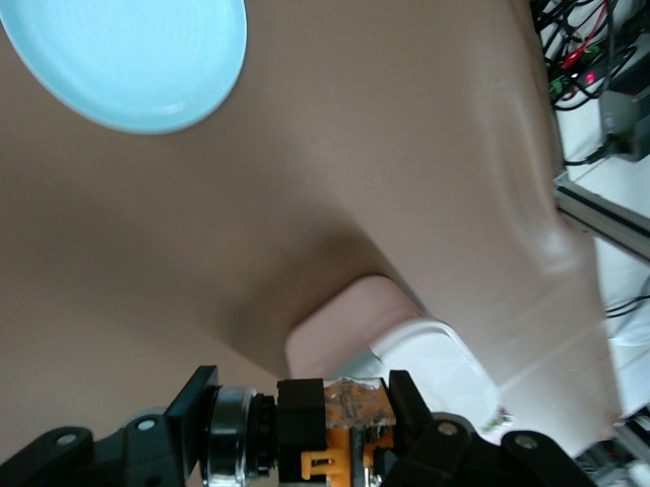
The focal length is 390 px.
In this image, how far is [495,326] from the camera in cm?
76.5

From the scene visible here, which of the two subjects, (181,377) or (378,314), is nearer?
(378,314)

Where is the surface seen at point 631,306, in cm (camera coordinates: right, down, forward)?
(71.3, 13.9, 91.8)

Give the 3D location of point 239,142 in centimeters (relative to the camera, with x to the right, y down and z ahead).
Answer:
(-9.5, -11.2, 41.8)

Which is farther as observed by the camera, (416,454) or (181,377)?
(181,377)

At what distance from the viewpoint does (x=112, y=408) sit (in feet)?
1.806

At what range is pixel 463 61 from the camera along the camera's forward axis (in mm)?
455

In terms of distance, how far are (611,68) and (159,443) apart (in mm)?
659

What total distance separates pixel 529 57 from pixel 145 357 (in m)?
0.625

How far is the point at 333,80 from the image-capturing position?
417mm

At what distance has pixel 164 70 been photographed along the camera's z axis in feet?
1.165

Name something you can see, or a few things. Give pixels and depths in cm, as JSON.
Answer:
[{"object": "blue plate", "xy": [127, 56], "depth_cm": 34.2}, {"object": "switch", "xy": [335, 431], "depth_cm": 12.8}]

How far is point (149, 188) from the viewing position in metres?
0.412

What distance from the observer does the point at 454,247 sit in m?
0.611

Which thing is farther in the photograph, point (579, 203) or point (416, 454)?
point (579, 203)

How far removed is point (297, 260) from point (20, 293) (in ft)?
1.021

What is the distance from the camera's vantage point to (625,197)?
69.0 cm

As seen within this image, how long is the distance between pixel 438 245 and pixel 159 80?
1.401 ft
